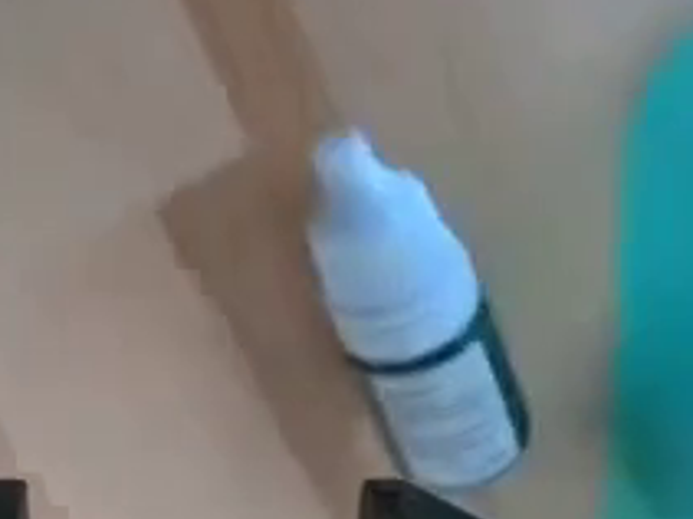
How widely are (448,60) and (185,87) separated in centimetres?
3.3

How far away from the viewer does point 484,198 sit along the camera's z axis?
0.147 metres

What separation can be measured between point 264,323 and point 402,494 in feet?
0.134

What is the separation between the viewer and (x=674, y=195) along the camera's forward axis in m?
0.158

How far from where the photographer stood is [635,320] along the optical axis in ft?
0.541

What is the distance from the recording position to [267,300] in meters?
0.141

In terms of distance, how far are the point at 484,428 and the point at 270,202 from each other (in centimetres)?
4.5

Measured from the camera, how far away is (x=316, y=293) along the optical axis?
0.471 feet

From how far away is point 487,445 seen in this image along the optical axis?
0.155 meters

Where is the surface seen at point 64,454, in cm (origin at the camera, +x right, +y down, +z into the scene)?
(-3.8, 2.6, 13.9)

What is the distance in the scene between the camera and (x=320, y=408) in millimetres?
151

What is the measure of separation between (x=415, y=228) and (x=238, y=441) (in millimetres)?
39

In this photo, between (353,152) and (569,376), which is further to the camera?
(569,376)

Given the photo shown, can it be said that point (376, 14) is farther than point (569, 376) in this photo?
No

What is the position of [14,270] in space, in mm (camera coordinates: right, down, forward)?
(-40, 1, 126)

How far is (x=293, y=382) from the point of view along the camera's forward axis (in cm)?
14.8

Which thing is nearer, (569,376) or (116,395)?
(116,395)
